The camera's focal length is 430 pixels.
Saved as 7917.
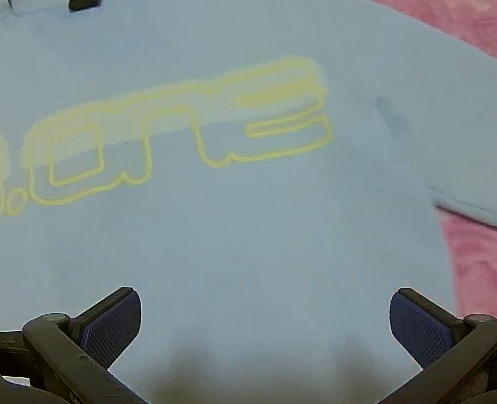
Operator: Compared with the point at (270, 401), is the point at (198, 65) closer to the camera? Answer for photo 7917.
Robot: No
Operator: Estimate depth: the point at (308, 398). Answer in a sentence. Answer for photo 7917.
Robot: The distance between the lens and the point at (308, 398) is 25.1 centimetres.
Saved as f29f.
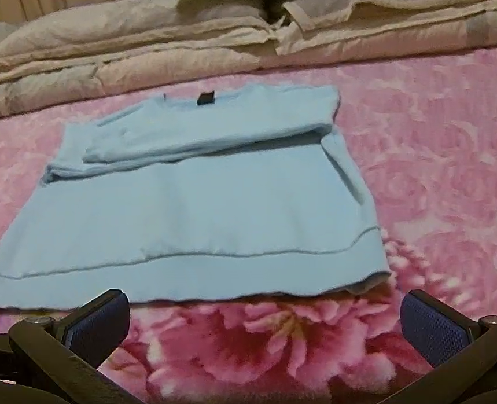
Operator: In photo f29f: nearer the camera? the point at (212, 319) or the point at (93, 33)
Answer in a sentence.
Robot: Between the point at (93, 33) and the point at (212, 319), the nearer to the camera turns out to be the point at (212, 319).
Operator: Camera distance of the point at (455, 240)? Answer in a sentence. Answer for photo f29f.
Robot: The point at (455, 240) appears at a camera distance of 39.6 centimetres.
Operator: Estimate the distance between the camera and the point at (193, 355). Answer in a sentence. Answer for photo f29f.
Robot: The range from the camera to the point at (193, 355) is 32.7 centimetres.
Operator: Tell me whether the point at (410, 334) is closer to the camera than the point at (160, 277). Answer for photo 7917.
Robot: Yes
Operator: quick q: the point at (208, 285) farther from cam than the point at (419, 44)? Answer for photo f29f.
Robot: No
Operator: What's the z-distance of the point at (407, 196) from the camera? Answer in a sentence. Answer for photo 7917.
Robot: From where the picture was taken, the point at (407, 196) is about 29.9 centimetres away.
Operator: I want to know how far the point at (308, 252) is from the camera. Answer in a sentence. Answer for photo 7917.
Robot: Looking through the camera, the point at (308, 252) is about 28.7 centimetres away.
